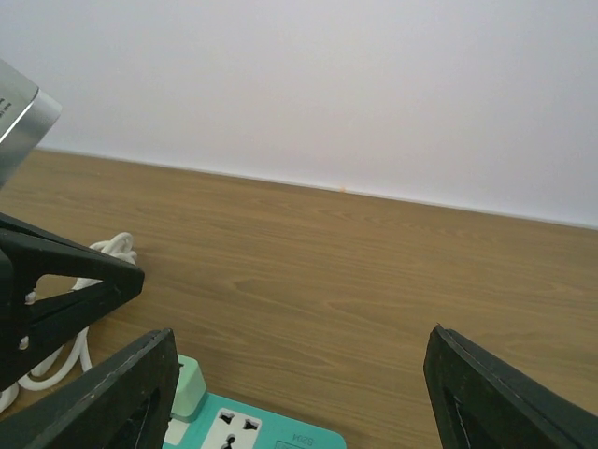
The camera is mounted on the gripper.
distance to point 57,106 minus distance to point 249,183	-45.3 cm
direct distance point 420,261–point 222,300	23.6 cm
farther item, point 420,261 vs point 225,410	point 420,261
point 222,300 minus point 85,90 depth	-22.0 cm
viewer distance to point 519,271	42.8 cm
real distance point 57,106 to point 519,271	46.6 cm
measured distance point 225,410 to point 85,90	59.0 cm
